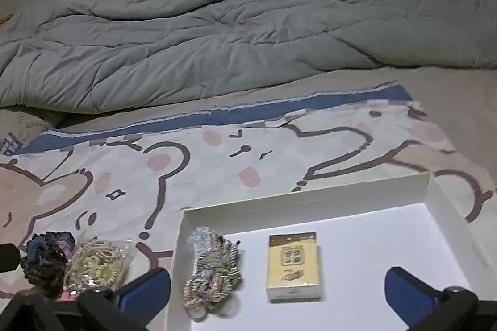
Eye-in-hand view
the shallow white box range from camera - 16 inches
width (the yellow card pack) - 2 inches
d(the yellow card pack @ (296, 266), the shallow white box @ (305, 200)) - 4 inches
